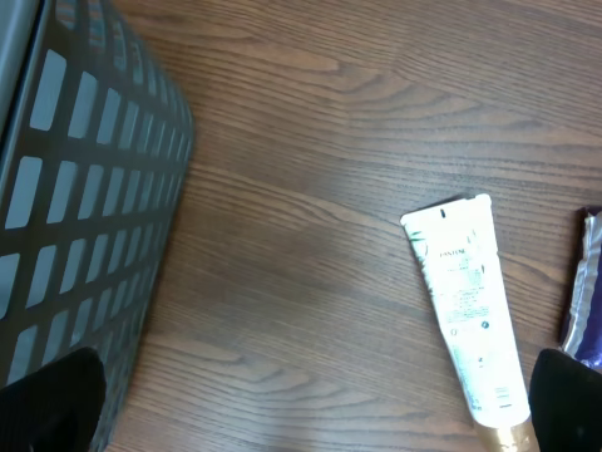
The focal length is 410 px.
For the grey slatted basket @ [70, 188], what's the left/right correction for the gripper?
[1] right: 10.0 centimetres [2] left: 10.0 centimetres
[2]
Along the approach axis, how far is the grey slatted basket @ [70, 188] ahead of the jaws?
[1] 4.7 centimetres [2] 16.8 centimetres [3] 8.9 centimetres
[3]
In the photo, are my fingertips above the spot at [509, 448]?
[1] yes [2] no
[1]
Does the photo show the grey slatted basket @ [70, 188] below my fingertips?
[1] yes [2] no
[2]
